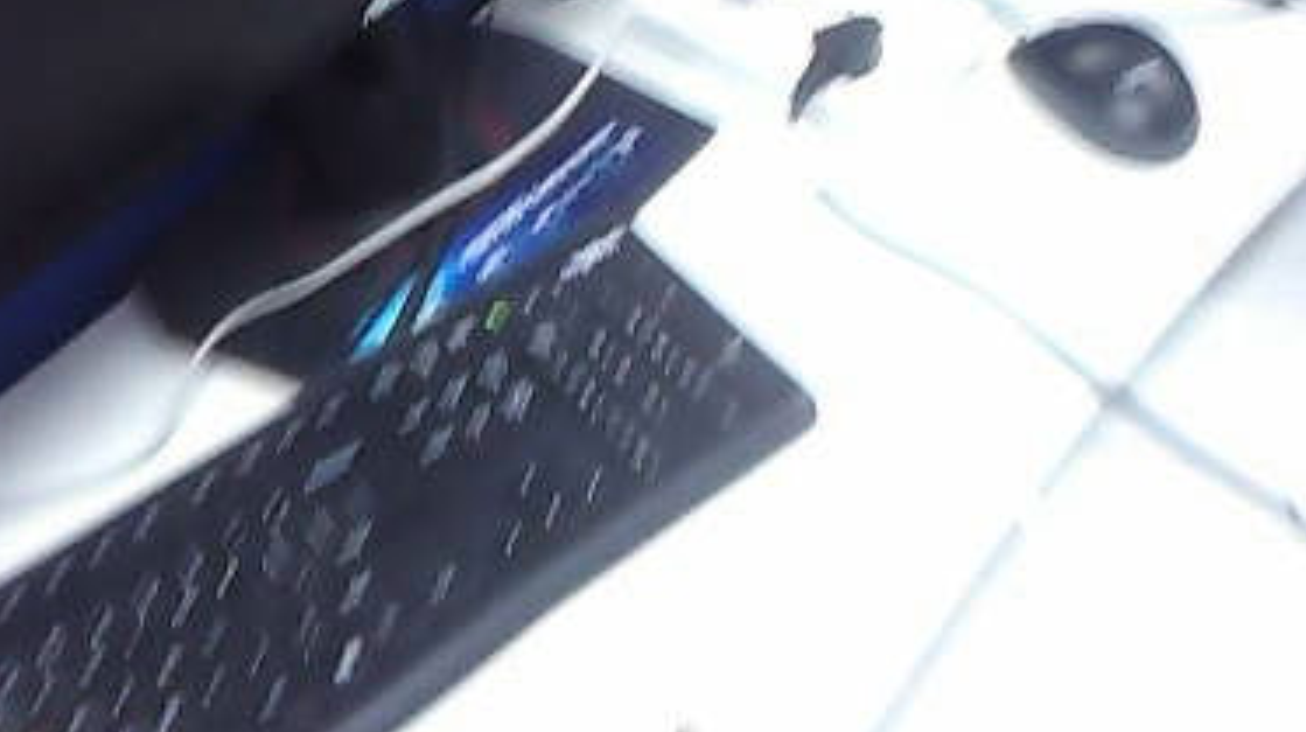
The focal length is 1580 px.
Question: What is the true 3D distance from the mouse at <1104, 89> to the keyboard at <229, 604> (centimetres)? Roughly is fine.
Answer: Somewhere around 44 centimetres.

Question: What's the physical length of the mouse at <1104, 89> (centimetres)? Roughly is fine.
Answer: 9 centimetres.

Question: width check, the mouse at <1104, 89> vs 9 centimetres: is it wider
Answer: Nope.

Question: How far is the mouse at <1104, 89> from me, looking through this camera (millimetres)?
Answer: Its depth is about 729 millimetres.

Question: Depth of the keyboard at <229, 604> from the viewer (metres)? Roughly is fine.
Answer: About 0.61 metres from the camera.

